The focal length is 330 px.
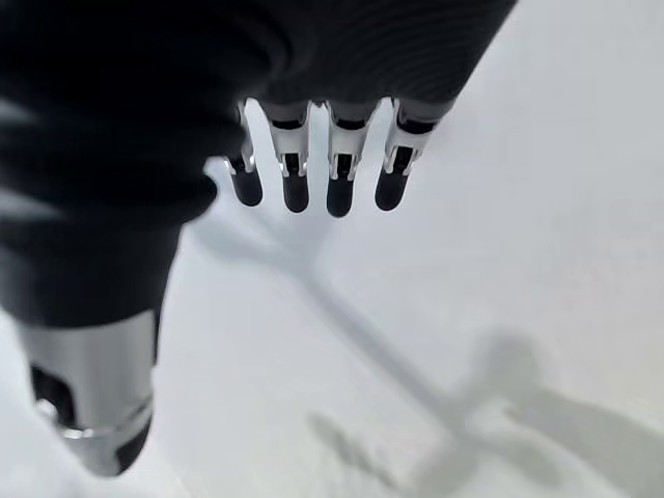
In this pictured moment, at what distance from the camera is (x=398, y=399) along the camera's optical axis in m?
0.32

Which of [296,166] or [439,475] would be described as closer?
[296,166]

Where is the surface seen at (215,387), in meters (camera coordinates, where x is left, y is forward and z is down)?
(0.133, 0.432, 0.161)

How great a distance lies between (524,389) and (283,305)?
22.9 cm

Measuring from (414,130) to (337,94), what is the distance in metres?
0.05

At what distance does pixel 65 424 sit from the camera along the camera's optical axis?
6.5 cm

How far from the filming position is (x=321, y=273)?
1.067 feet

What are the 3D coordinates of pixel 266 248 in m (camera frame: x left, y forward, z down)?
(0.053, 0.346, -0.017)

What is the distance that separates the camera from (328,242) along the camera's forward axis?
315 mm

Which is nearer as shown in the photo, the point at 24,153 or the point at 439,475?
the point at 24,153

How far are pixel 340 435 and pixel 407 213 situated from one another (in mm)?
247

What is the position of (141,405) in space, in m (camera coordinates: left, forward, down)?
(0.039, 0.073, 0.031)

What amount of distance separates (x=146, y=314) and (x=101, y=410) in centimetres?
2.3

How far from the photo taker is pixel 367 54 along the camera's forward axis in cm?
6.6

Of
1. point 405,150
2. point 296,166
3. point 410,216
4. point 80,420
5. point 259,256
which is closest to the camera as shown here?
point 80,420

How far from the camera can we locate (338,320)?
0.33 metres

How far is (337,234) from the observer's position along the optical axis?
310 millimetres

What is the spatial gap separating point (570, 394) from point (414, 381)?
118 millimetres

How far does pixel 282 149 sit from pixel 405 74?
0.313 feet

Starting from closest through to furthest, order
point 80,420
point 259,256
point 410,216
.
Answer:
point 80,420, point 410,216, point 259,256

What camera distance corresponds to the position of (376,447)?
340 millimetres

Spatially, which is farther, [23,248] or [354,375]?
[354,375]

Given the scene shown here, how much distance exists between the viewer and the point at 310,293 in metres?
0.34
